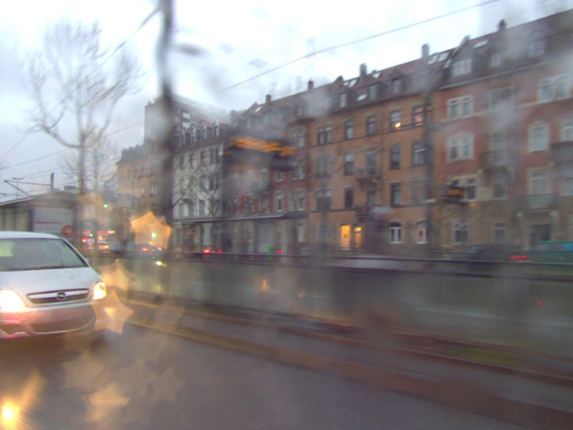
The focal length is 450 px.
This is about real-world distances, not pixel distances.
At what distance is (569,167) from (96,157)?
36885 millimetres

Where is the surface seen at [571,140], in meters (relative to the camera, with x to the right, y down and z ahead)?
(20.19, -5.11, 30.84)

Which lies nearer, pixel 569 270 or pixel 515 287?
pixel 515 287

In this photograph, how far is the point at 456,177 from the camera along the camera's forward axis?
37.6 meters

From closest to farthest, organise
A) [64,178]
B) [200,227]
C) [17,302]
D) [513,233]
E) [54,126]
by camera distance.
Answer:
[17,302] < [54,126] < [513,233] < [64,178] < [200,227]

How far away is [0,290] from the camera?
6435 millimetres

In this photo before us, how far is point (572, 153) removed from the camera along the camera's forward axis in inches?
1217

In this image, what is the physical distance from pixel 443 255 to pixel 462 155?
22.7 m

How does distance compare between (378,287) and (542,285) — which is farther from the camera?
(542,285)

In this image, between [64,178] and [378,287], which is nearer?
[378,287]

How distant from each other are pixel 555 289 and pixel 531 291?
608 millimetres

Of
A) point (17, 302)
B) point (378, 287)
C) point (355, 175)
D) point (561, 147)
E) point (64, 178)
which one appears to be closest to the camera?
point (378, 287)

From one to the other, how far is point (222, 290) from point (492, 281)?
900cm

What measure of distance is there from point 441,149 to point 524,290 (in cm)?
2830

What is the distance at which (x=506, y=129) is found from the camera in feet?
115

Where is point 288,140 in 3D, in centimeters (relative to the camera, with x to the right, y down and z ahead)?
(5, -148, 912)

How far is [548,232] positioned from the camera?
3355cm

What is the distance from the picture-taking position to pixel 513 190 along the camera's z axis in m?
34.4

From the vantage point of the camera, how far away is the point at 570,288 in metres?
11.8

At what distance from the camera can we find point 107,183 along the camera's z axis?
38.2 metres

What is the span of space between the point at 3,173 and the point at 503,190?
1319 inches

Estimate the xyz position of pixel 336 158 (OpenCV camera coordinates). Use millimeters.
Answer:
(2225, -2442, 19809)

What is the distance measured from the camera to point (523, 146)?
34.0 m
